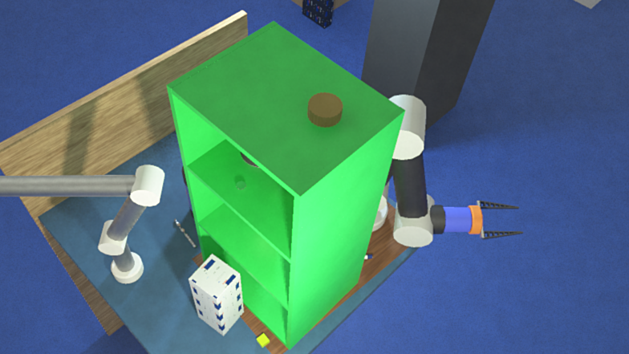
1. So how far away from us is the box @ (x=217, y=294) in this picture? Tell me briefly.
45.6 in or so.
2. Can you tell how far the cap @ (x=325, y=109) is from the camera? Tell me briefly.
34.2 in from the camera.
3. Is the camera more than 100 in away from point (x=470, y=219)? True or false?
False.
